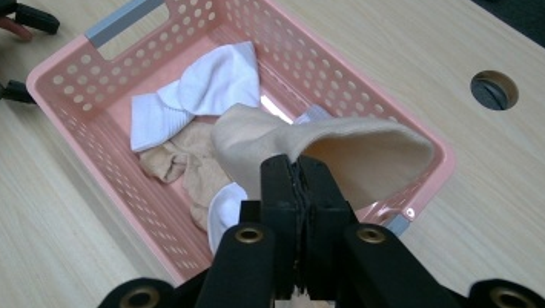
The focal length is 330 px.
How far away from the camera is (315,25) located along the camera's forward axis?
0.391 meters

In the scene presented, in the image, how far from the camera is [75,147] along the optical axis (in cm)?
24.9

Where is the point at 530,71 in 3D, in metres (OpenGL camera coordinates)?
(0.279, 0.090, -0.370)

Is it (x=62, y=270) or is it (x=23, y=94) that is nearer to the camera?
(x=62, y=270)

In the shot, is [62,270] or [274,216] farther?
[62,270]

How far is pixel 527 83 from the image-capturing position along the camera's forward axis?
36.5 cm

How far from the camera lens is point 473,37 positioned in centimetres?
38.5

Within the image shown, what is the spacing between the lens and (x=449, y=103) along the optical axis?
0.357 m

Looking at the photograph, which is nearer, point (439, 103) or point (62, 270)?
point (62, 270)

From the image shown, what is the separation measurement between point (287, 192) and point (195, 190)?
231 mm

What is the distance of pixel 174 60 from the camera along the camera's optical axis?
371 mm

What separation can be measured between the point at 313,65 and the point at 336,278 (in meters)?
0.256

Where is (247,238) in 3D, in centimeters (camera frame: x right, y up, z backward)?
(-0.5, -1.9, -7.3)

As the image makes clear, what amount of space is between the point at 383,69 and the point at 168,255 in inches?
11.43

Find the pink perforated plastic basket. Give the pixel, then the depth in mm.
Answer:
(77, 51), 284 mm

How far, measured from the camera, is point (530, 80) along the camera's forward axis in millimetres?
366

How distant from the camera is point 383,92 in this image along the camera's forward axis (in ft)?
0.875

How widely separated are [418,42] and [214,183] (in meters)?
0.277
